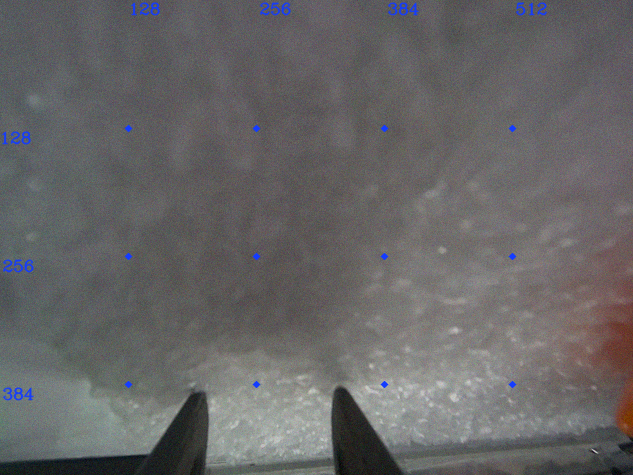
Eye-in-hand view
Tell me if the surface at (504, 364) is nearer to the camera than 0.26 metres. Yes
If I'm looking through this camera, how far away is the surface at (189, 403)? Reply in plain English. I'd estimate 0.080 metres.
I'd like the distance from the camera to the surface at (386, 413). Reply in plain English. Depth: 0.145 metres.
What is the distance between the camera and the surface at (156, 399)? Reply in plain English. The camera is 0.099 metres from the surface at (156, 399).
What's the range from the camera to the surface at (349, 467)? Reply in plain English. 0.079 metres.
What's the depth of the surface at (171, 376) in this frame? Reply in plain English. Around 0.090 metres.
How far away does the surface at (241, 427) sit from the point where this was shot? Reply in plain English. Around 0.130 metres.
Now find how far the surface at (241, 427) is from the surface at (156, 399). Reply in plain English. It's about 0.047 metres.
